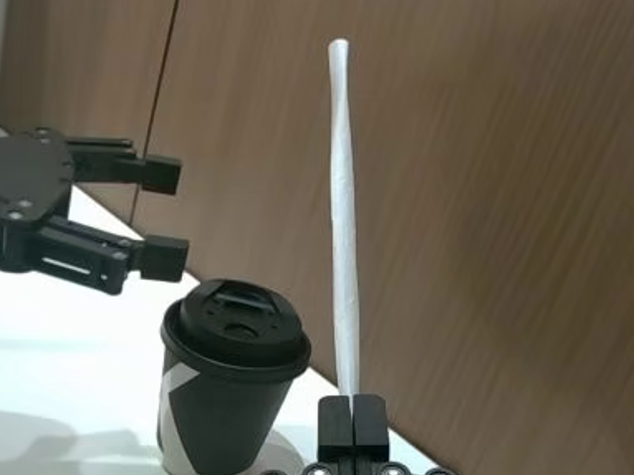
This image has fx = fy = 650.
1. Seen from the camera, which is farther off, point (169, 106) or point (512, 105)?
Probably point (169, 106).
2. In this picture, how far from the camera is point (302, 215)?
Approximately 56.1 cm.
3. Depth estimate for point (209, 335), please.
Roughly 35.5 cm from the viewpoint.
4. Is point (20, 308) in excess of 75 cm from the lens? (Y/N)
N.
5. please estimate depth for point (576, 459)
About 42.1 cm.
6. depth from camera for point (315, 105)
The camera is 54.1 cm from point (315, 105).
